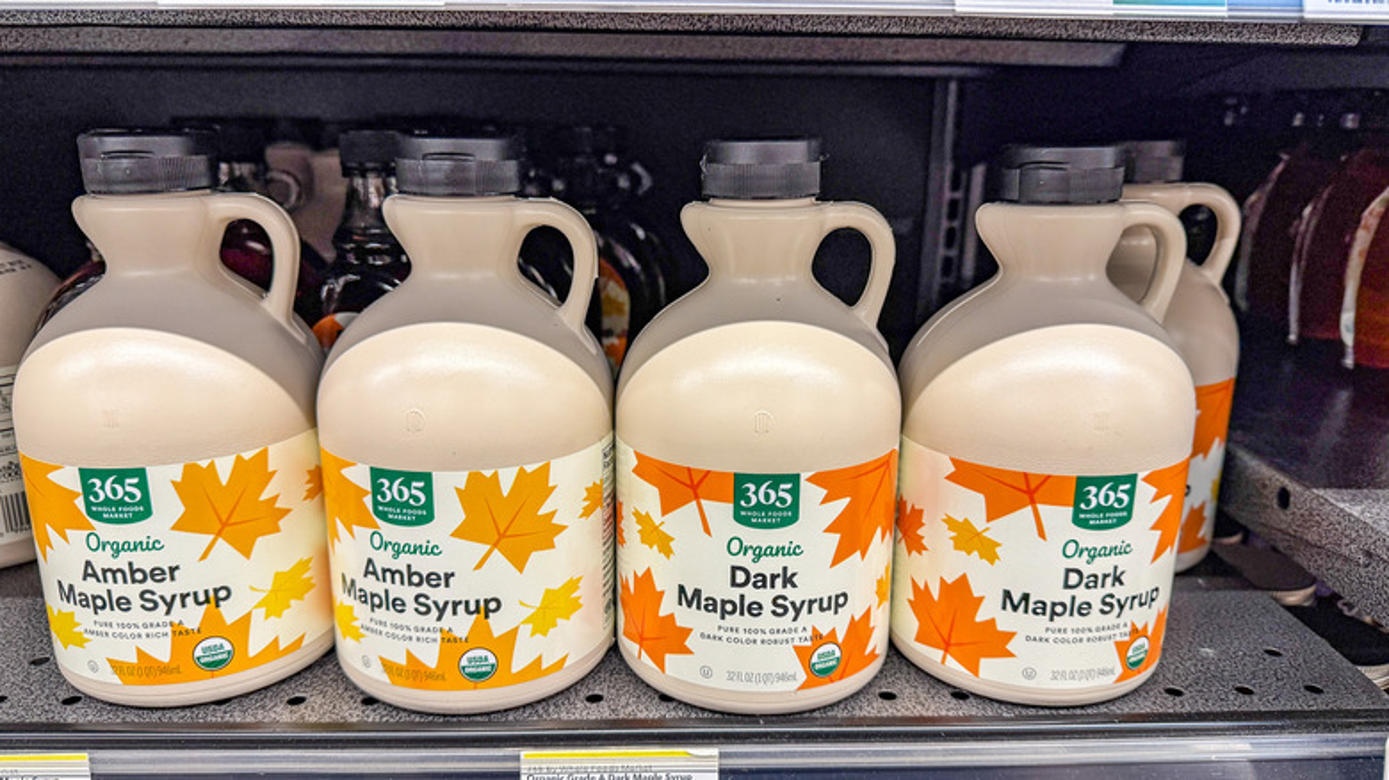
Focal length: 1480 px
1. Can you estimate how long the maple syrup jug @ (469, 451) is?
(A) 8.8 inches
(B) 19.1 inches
A
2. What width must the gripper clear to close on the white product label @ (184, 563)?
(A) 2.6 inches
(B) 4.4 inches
B
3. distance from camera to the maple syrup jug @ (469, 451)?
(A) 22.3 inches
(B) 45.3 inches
A
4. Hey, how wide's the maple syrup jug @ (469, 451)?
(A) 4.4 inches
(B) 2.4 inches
A
